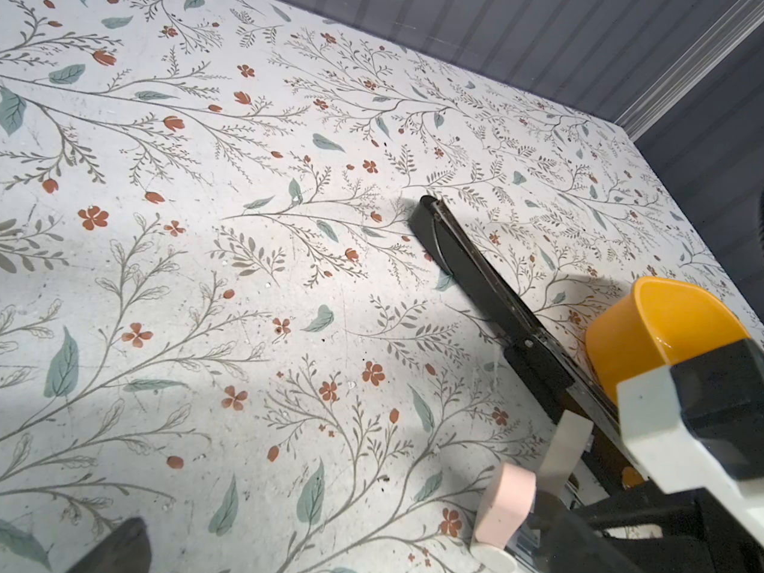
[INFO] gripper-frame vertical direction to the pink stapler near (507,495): down
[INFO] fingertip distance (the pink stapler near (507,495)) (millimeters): 132
